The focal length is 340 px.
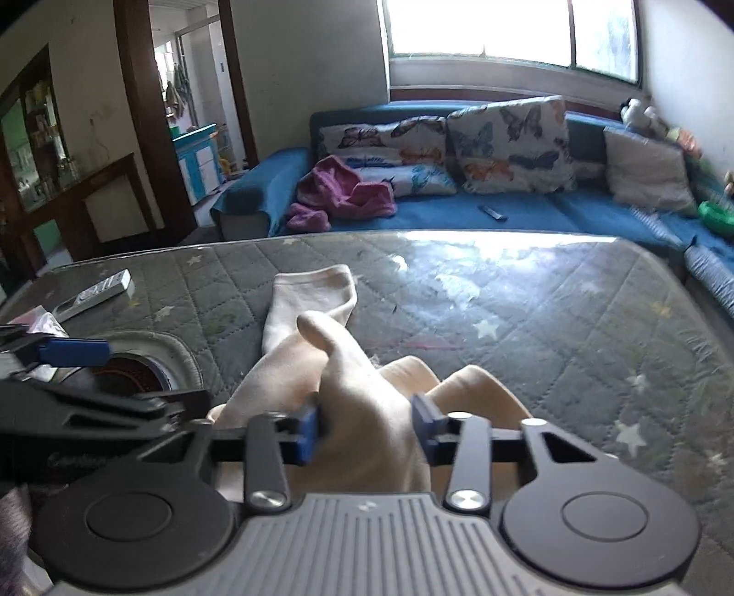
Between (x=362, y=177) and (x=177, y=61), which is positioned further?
(x=177, y=61)

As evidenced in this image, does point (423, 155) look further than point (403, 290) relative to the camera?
Yes

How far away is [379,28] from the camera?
50.20 inches

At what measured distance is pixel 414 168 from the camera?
4.612 feet

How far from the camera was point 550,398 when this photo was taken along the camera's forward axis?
8.26 inches

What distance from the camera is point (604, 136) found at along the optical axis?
130.7 cm

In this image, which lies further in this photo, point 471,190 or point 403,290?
point 471,190

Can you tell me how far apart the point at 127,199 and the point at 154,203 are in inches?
9.83

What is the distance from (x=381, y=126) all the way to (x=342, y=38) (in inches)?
22.82

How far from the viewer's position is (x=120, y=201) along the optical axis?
1956mm

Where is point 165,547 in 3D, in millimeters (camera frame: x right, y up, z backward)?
(-34, -38, -40)

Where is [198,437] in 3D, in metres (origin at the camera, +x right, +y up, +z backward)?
(-0.045, -0.032, -0.079)

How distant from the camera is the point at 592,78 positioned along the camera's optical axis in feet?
5.33

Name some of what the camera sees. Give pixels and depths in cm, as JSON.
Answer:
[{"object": "bunched cream fabric garment", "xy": [367, 404], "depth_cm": 13.1}, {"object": "possibly blurred silver remote control", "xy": [94, 294], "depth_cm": 37.4}]

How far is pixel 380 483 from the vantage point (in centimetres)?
12.6

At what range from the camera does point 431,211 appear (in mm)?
1263

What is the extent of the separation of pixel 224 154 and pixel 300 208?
121.08 inches

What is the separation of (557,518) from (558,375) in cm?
20.6
